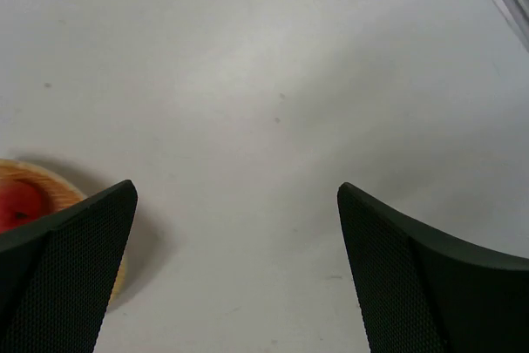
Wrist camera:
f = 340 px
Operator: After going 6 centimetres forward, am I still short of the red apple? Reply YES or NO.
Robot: YES
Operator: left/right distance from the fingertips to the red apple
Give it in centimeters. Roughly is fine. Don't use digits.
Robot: left twenty-five centimetres
